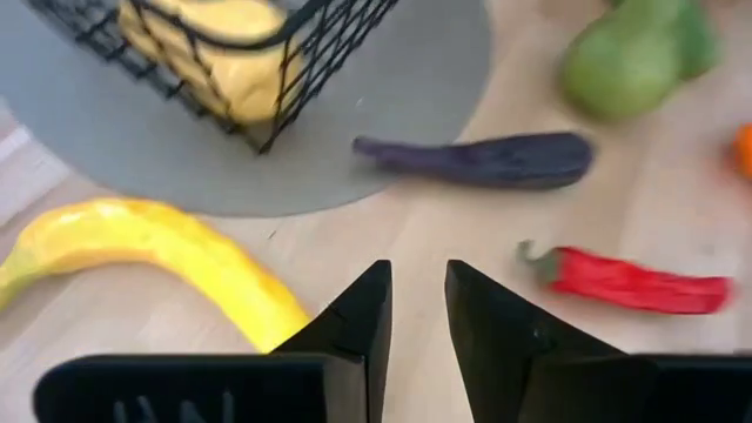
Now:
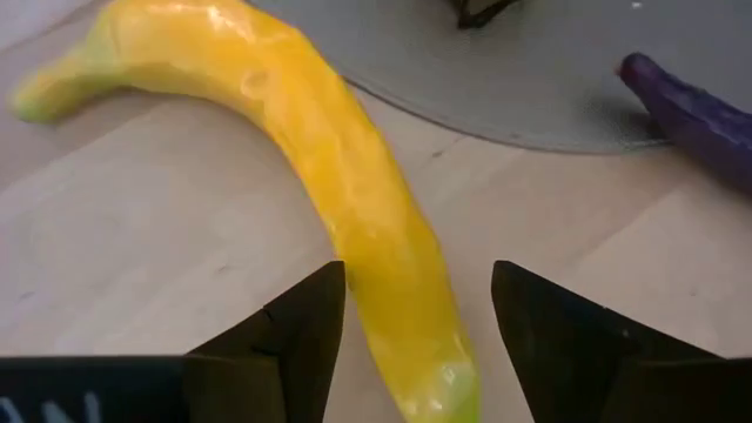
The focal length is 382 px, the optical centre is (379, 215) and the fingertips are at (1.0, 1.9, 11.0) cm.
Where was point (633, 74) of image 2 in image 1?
[362, 147]
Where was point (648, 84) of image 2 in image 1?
[371, 150]
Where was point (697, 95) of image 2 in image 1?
[398, 147]
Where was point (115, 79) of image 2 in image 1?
[40, 273]
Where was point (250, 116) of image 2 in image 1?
[143, 260]
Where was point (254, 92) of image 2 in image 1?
[145, 245]
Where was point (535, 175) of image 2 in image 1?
[337, 223]
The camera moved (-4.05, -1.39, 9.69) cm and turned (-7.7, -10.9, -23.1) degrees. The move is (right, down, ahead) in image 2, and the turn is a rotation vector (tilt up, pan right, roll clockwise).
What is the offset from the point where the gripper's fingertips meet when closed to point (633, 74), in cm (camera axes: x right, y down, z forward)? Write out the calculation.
In image 1: (362, 147)
Lens distortion: small
With the camera's turn undone = (362, 147) rotated by (7.7, 10.9, 23.1) degrees = (474, 106)
Shift in x = 474 - 633 = -159 px
Pixels from centre = 474 - 379 = 95 px
Depth = (focal length * move right - pixels from centre * move ahead) / shift = (382 * (-4.05) - 95 * 9.69) / (-159) = (-1547.1 - 920.55) / (-159) = -2467.65 / (-159) = 15.5 cm
Right of the camera ≈ 10.5 cm
Down from the camera ≈ -5.8 cm
From the fingertips = (right, down, depth) - fingertips = (10.5, -5.8, 15.5) - (1.0, 1.9, 11.0) = (9.5, -7.7, 4.5) cm
Would the fingertips close on that exact spot? no
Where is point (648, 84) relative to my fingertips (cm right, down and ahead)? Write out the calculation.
In image 1: (371, 150)
Lens distortion: small
With the camera's turn undone = (371, 150) rotated by (7.7, 10.9, 23.1) degrees = (482, 112)
Shift in x = 482 - 648 = -166 px
Pixels from centre = 482 - 379 = 103 px
Depth = (focal length * move right - pixels from centre * move ahead) / shift = (382 * (-4.05) - 103 * 9.69) / (-166) = (-1547.1 - 998.07) / (-166) = -2545.17 / (-166) = 15.3 cm
Right of the camera ≈ 10.9 cm
Down from the camera ≈ -5.4 cm
From the fingertips = (right, down, depth) - fingertips = (10.9, -5.4, 15.3) - (1.0, 1.9, 11.0) = (9.9, -7.3, 4.3) cm
Would the fingertips close on that exact spot? no
